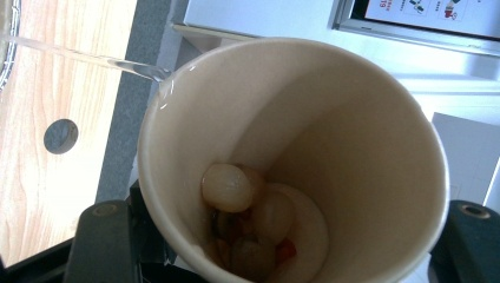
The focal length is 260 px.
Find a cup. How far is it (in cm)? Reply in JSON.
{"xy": [280, 105], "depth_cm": 11.1}
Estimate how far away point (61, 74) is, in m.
0.325
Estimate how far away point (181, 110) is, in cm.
8.4
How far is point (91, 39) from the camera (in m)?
0.352
